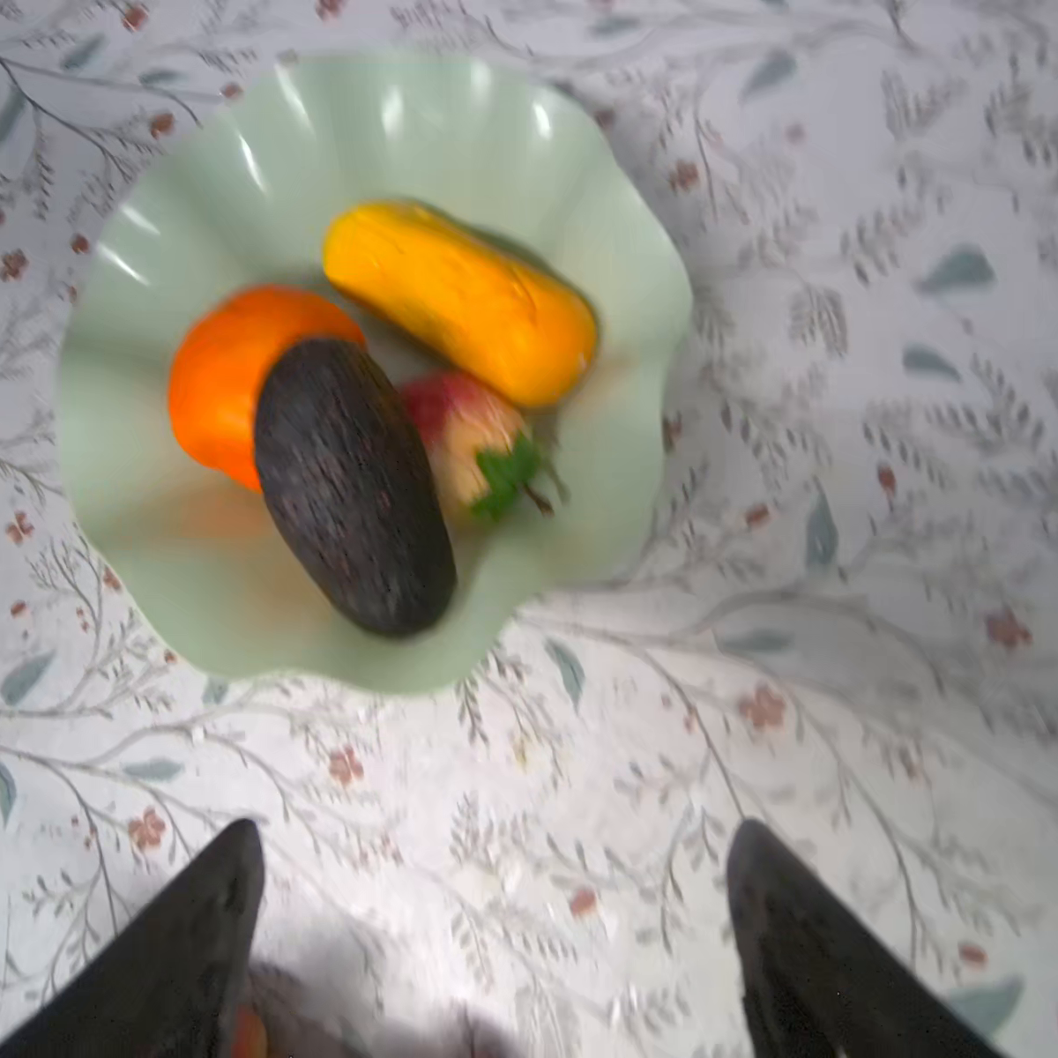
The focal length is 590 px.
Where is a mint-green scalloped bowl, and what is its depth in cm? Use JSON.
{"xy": [442, 130], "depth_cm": 23.5}
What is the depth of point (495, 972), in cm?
21.7
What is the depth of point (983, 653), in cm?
21.4
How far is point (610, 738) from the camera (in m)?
0.227
